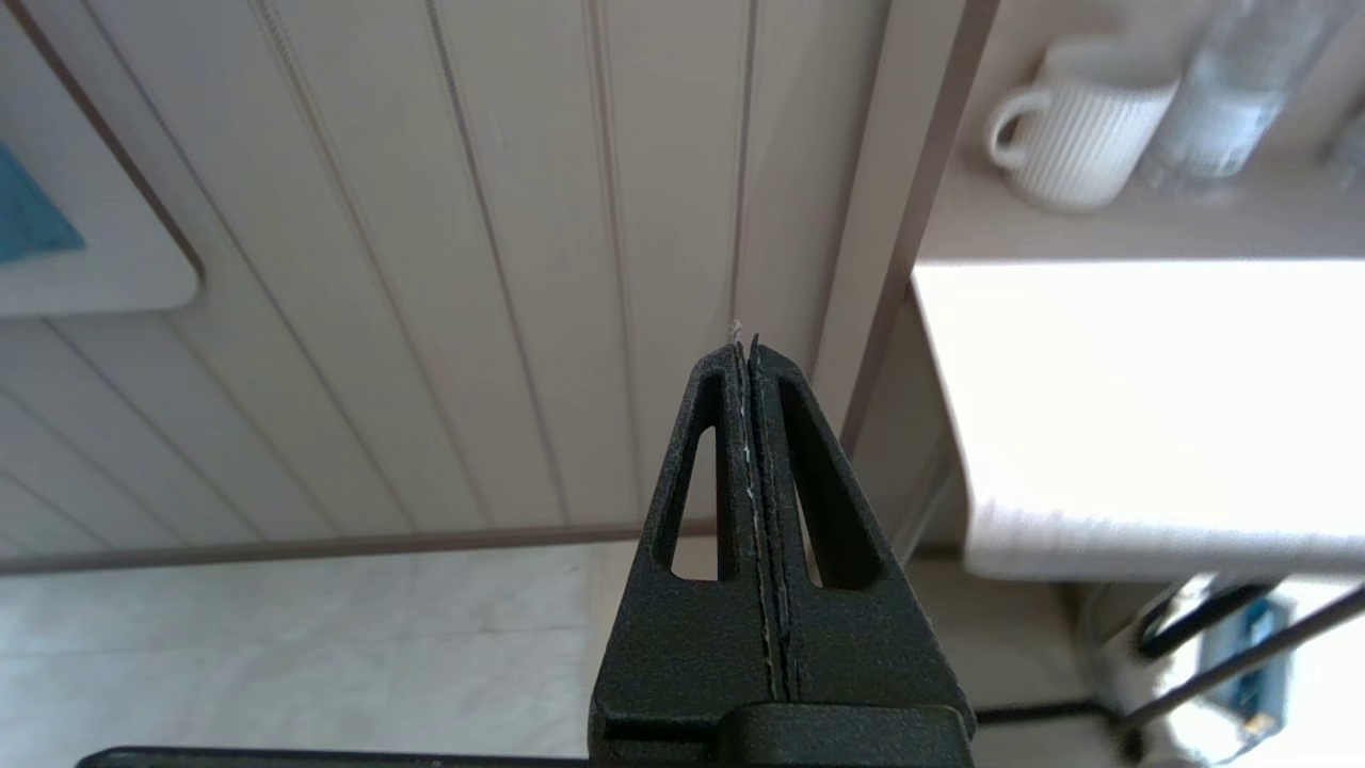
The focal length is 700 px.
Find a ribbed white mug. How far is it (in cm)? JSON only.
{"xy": [1092, 105], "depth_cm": 48.9}
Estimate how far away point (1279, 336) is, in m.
0.46
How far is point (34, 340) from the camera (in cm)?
84.0
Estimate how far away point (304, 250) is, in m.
0.73
